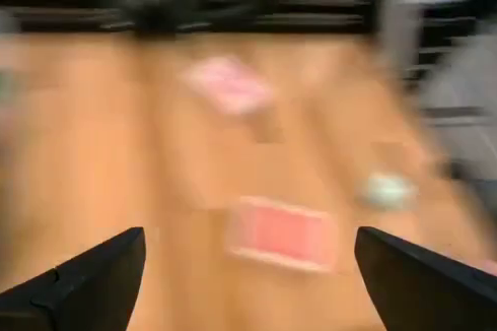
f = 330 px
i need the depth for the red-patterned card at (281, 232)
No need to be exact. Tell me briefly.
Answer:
I'd say 35 cm.
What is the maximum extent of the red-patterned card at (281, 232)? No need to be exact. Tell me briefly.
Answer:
It comes to about 10 cm.
